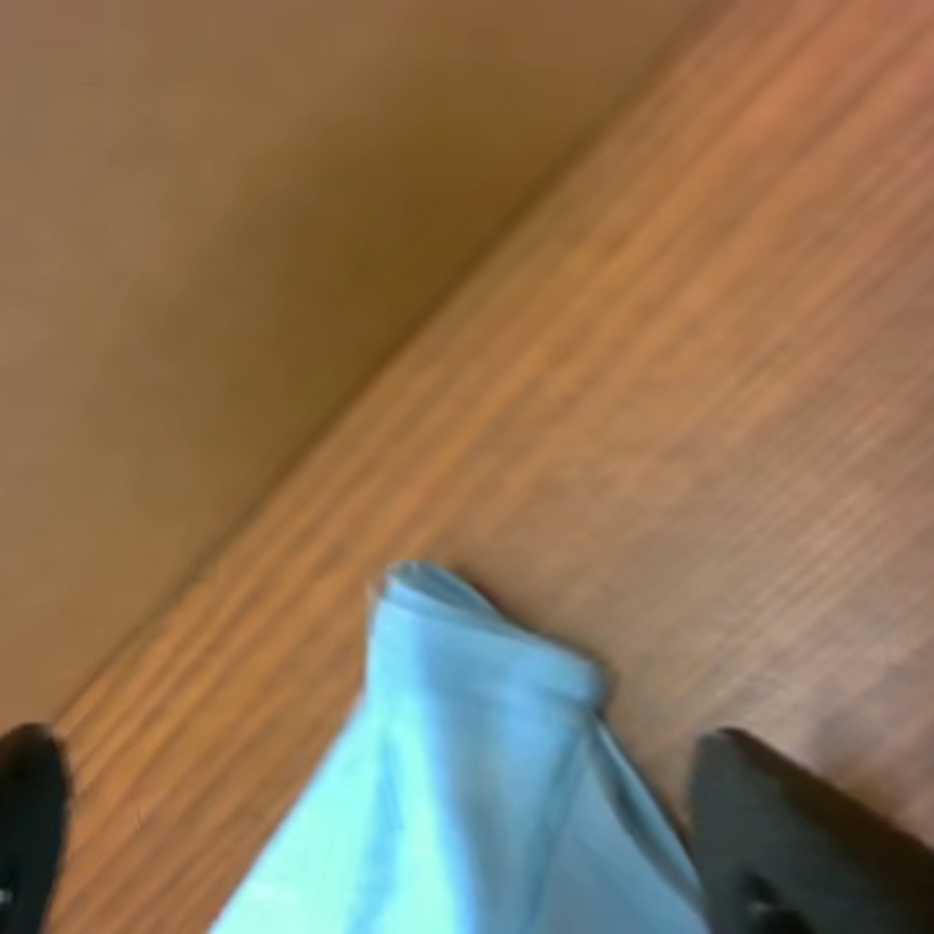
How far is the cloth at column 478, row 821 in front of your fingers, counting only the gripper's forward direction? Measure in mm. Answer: 50
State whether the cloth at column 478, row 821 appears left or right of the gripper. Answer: right
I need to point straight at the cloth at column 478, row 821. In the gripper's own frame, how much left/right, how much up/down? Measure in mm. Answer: right: 20 / down: 62
